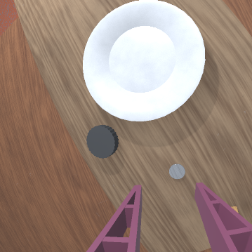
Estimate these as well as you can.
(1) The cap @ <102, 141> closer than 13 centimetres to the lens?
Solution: no
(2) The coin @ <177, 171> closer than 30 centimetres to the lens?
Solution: yes
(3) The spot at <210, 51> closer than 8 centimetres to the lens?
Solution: no
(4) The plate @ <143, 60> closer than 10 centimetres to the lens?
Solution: no
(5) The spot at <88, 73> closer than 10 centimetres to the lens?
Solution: no
